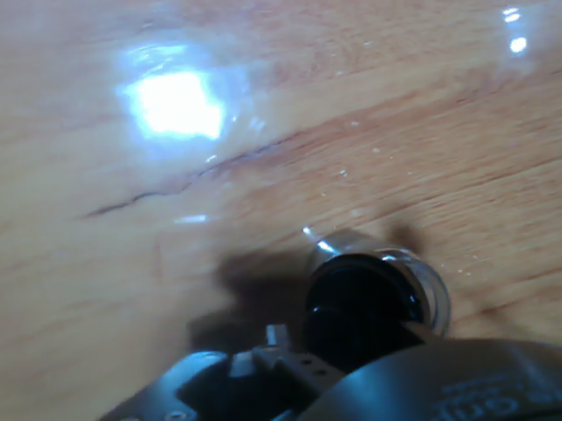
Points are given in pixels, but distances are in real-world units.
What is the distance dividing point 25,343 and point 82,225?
0.300 ft

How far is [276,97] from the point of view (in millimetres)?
369

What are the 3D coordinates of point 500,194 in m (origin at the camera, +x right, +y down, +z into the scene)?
(0.160, -0.012, 0.398)

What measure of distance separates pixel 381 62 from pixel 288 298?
18.0 cm

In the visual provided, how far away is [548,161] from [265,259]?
220 millimetres

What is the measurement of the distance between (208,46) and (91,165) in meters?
0.114

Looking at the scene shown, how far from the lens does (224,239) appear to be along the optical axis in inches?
14.65

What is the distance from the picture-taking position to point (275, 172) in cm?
37.3

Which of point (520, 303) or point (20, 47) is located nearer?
point (20, 47)

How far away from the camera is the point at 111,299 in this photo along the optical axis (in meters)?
0.365

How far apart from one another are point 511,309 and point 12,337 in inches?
14.17

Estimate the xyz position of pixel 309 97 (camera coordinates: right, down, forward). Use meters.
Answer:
(0.020, -0.079, 0.373)

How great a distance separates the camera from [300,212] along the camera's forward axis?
1.240 feet

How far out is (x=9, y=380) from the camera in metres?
0.360

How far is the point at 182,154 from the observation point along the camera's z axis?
1.191ft

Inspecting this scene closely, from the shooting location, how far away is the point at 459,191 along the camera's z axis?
1.290 ft

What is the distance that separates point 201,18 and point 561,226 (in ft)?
0.990

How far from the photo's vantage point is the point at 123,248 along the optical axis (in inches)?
14.28

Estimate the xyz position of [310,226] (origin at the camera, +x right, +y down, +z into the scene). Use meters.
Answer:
(0.021, 0.011, 0.380)

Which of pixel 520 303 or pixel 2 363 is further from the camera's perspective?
pixel 520 303

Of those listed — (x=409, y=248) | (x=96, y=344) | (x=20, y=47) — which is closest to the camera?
(x=20, y=47)

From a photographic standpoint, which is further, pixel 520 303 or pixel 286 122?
pixel 520 303

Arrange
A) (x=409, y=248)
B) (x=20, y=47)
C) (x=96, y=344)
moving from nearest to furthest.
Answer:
1. (x=20, y=47)
2. (x=96, y=344)
3. (x=409, y=248)
